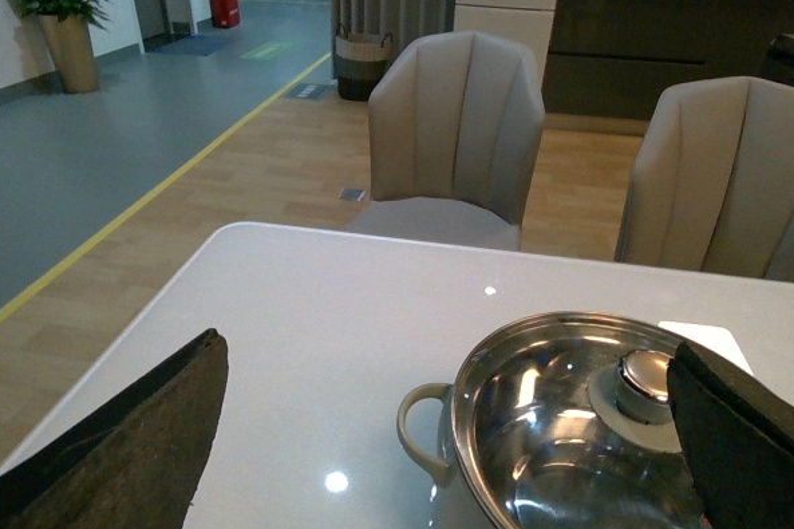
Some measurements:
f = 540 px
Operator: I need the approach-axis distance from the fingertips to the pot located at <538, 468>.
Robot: 20.3 cm
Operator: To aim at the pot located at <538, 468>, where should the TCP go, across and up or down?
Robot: 10.7 cm right / 30.5 cm down
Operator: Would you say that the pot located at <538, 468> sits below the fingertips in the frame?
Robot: yes
